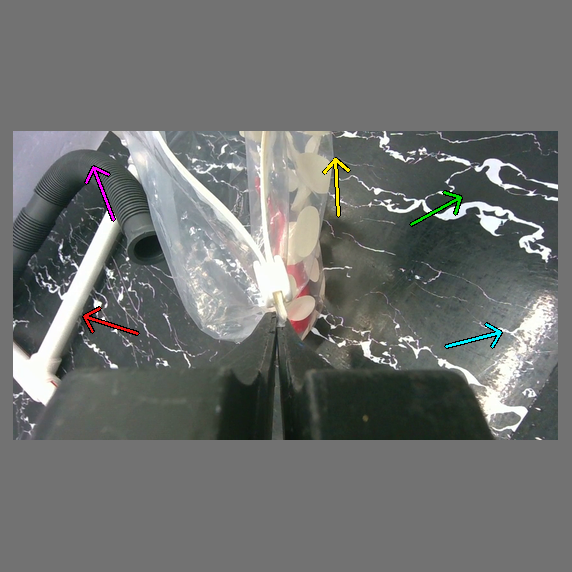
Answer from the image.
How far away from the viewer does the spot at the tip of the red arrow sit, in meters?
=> about 0.405 metres
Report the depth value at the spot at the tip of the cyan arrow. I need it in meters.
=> about 0.200 metres
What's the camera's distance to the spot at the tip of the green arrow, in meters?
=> about 0.234 metres
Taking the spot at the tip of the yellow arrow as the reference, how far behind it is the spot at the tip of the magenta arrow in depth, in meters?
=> about 0.064 metres
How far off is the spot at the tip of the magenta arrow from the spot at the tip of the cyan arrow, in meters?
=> about 0.475 metres
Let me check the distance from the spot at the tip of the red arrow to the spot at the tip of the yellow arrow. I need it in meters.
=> about 0.407 metres
